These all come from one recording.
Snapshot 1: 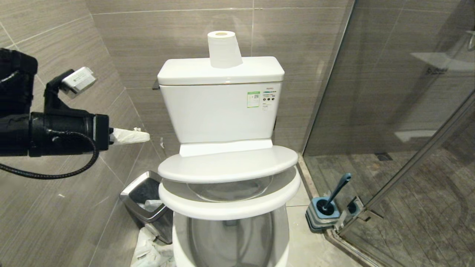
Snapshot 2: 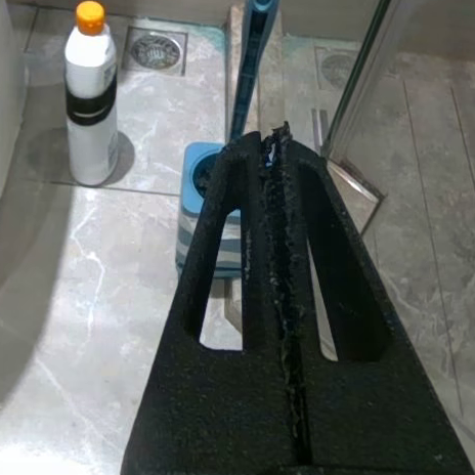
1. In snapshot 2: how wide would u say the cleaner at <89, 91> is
I'd put it at 6.2 cm.
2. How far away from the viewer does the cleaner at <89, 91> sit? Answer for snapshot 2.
It's about 77.1 cm away.
